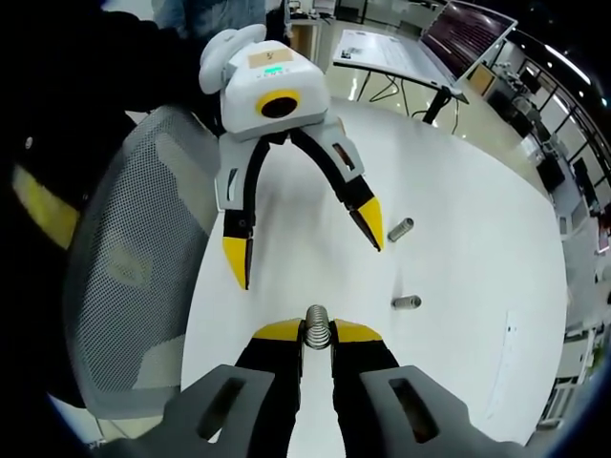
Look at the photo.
[request] depth check: point (361, 146) vs point (341, 204), which is farther
[a] point (361, 146)
[b] point (341, 204)
[reply] a
[request] Give me the range from the camera to point (410, 146).
[a] 116 mm
[b] 206 mm
[c] 652 mm
[d] 366 mm
[reply] d
[request] Please report how much more distance separates the camera from point (370, 91) than from point (160, 148).
[a] 1521 mm
[b] 879 mm
[reply] a
